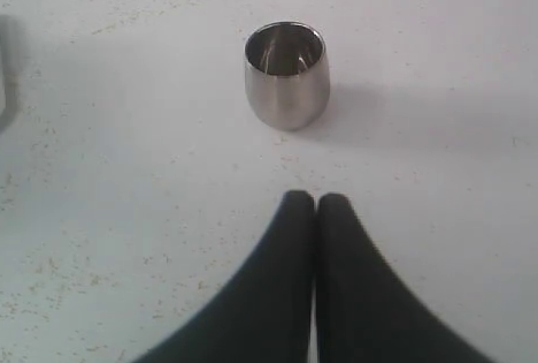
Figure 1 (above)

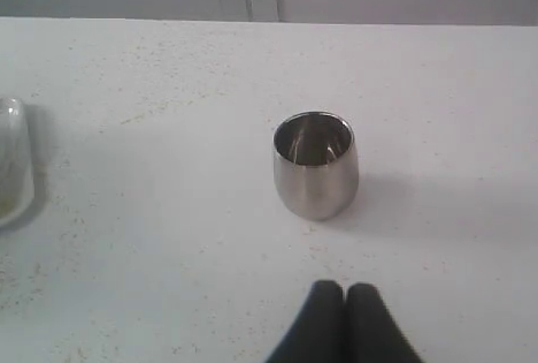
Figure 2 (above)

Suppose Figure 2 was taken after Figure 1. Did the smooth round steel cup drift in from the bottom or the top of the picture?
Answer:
the top
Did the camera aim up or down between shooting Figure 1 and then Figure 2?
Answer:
up
